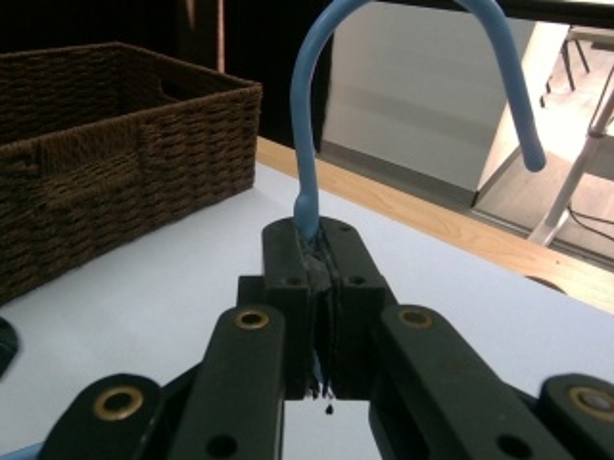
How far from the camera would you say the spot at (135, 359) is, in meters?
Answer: It's 0.275 meters away.
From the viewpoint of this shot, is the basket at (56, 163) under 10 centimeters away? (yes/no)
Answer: no
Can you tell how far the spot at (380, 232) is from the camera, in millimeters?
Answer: Looks like 427 millimeters.
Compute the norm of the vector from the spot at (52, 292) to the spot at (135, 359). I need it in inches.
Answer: I'd say 4.0 inches.
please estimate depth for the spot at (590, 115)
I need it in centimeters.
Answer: Somewhere near 285.2 centimeters.
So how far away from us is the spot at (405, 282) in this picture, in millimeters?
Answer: 369 millimeters from the camera.
